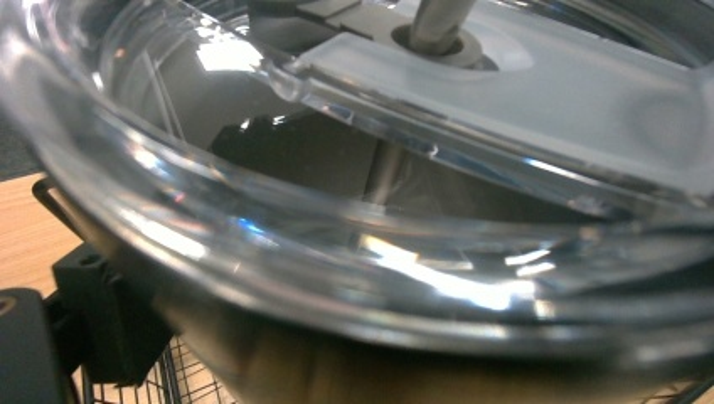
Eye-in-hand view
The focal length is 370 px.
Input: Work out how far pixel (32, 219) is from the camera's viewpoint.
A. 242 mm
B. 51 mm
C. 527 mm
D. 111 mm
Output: A
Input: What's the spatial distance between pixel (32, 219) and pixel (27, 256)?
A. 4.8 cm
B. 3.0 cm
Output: B
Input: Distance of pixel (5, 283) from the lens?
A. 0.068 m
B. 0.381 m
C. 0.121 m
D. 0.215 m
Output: D
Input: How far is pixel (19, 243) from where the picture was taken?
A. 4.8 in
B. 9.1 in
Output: B
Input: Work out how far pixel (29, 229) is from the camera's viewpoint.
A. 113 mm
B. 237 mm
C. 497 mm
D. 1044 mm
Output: B
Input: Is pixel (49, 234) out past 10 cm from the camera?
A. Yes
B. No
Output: A
